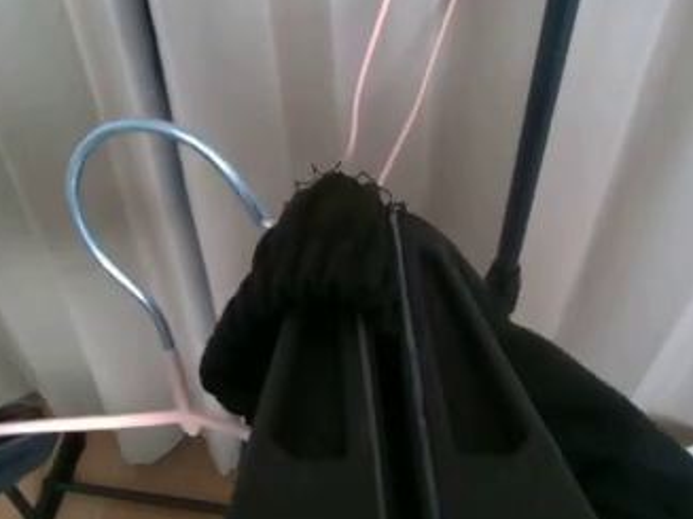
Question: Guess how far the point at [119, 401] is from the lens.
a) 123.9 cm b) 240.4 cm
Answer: a

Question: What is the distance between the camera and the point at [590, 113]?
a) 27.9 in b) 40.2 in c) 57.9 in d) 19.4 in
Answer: a

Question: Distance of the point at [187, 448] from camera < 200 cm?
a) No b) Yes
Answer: b

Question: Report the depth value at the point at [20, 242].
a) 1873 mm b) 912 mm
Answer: b

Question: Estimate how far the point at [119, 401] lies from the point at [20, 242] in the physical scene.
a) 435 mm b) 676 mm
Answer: a

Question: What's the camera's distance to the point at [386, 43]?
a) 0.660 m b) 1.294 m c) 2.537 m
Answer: a

